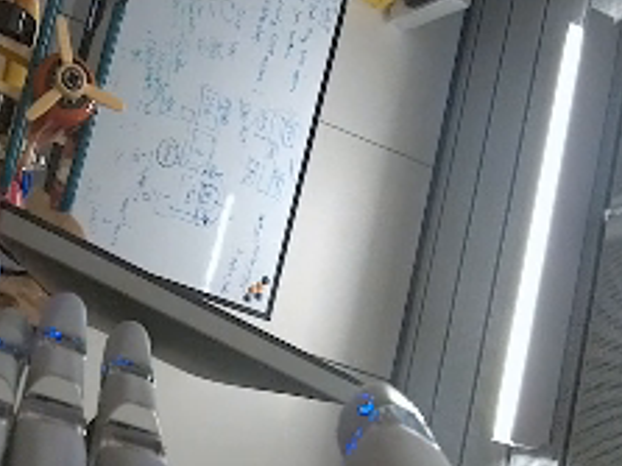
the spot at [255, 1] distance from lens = 7.7 feet.
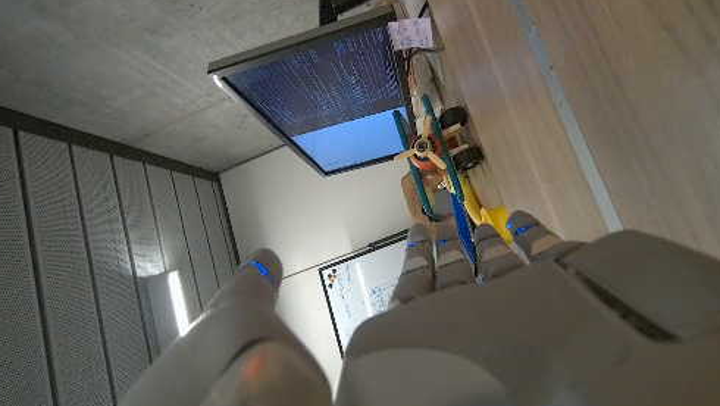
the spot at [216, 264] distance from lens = 7.5 feet.
